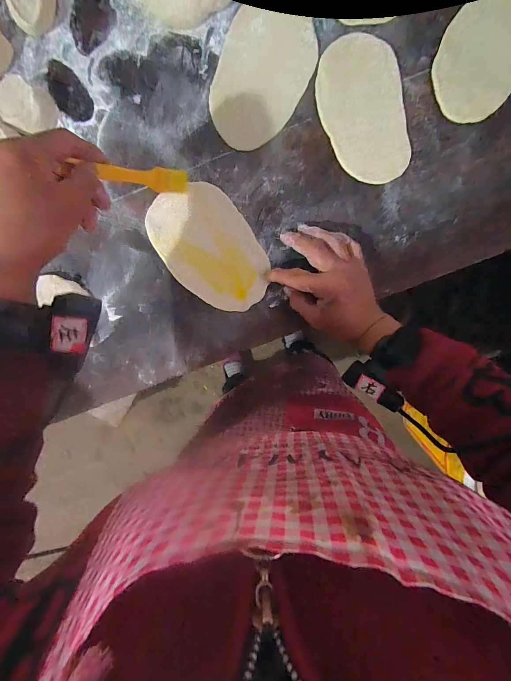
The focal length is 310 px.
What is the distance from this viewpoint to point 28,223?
227 mm

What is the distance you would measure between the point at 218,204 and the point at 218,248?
0.05 metres

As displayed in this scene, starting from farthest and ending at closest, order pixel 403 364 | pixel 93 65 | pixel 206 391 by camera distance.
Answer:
pixel 206 391 → pixel 93 65 → pixel 403 364

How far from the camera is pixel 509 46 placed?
0.33 meters

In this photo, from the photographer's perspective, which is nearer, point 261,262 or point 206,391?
point 261,262

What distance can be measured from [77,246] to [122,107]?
16.5 centimetres

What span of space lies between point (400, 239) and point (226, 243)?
206 millimetres

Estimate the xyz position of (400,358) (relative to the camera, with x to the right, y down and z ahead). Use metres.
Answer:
(0.145, 0.018, 0.311)

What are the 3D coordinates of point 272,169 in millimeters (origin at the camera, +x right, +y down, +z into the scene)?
(20, -198, 360)

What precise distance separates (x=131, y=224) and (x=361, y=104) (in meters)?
0.29

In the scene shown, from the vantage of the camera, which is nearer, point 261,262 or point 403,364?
point 403,364

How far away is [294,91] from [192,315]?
27.6 cm

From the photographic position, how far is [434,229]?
36.6 centimetres

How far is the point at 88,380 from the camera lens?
40.3 centimetres

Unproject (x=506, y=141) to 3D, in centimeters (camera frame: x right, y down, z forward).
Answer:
(28.1, -22.3, 35.0)

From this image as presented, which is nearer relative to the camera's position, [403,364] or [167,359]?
[403,364]

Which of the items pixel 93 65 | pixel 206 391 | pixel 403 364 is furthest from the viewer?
pixel 206 391

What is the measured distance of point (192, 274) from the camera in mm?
376

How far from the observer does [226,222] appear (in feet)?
1.18

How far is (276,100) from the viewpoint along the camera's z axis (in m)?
0.35

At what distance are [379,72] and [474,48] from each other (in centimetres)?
10.3

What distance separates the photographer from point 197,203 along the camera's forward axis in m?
0.36

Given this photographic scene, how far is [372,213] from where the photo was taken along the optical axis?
0.36 metres
